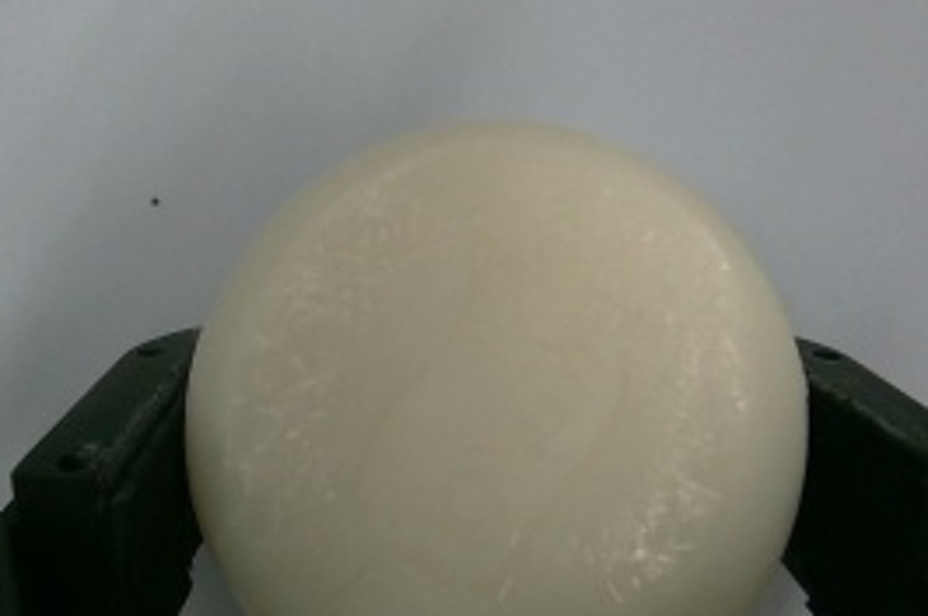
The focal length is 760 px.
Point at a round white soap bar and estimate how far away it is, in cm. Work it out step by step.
Location: (499, 390)
Opposite edges: (187, 432), (803, 432)
Size in pixels = 803 - 187 = 616 px
True size: about 5.5 cm
Depth = focal length * true size / size in pixels = 760 * 5.5 / 616 = 6.8 cm
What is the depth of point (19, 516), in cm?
6.7
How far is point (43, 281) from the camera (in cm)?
11.8
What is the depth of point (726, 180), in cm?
11.9
